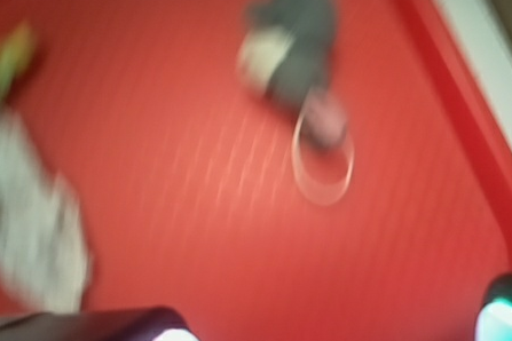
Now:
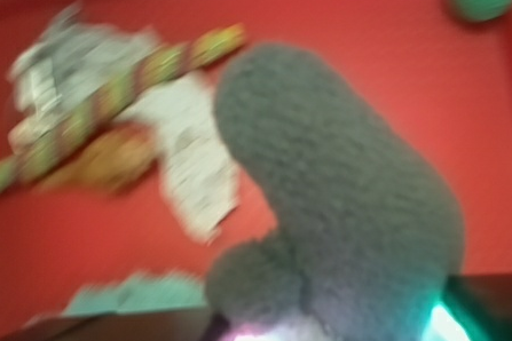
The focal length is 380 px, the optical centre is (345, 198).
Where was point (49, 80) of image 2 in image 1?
out of view
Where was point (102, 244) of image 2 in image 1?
out of view
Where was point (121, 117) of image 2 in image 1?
out of view
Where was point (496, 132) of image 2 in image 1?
[388, 54]
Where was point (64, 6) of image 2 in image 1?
out of view
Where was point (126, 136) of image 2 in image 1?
out of view
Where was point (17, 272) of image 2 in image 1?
out of view
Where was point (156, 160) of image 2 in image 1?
out of view
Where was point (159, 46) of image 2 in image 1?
out of view
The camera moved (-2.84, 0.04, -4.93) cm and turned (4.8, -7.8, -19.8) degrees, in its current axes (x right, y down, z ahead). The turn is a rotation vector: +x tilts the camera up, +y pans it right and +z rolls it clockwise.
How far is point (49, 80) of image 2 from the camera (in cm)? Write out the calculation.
Match in image 1: out of view, so can't triangulate
Depth by eye ≈ 23.1 cm
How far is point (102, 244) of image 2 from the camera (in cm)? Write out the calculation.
Match in image 1: out of view, so can't triangulate
Depth by eye ≈ 22.8 cm
